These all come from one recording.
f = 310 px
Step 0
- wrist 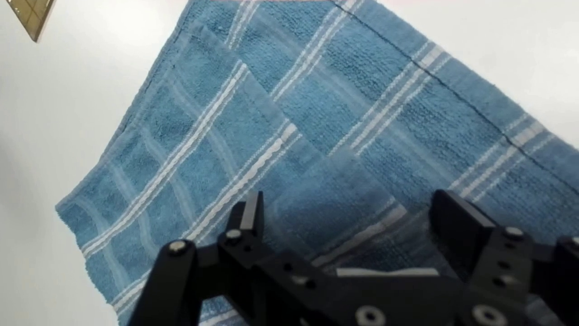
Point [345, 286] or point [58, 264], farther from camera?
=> point [58, 264]
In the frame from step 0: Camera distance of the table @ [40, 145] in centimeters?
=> 34.6
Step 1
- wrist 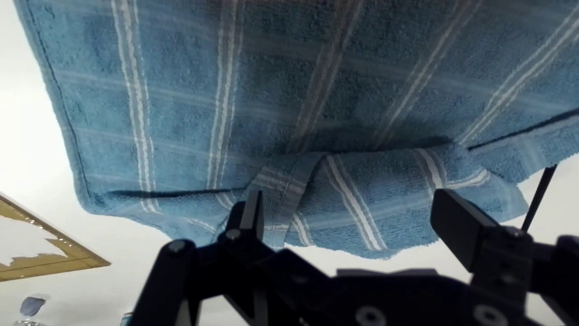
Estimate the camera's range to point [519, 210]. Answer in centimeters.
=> 24.8
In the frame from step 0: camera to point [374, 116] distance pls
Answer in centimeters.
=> 17.1
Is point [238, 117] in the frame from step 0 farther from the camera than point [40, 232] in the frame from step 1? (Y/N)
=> N
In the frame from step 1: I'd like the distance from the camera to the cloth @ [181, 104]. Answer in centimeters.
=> 21.0
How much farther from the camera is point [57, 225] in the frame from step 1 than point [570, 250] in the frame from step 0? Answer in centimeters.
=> 23.6
